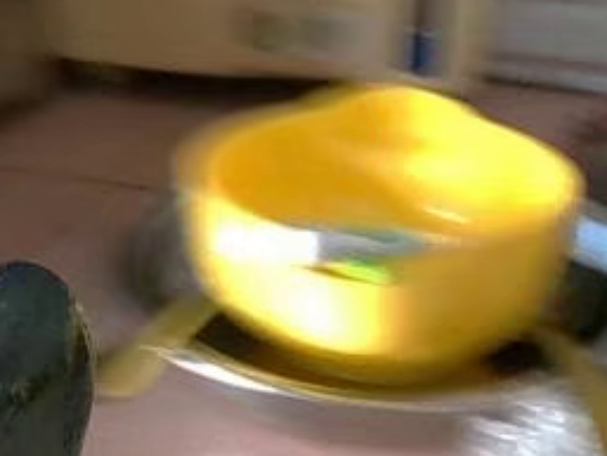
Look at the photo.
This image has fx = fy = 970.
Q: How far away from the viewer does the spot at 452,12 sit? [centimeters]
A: 43.7 cm
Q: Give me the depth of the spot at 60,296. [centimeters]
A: 9.4 cm
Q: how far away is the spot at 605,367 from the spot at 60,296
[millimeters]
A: 184 mm
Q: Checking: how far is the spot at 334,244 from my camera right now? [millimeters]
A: 230 mm
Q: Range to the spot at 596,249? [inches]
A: 11.7 in
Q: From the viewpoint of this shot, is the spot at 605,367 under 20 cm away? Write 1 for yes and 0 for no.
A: 0
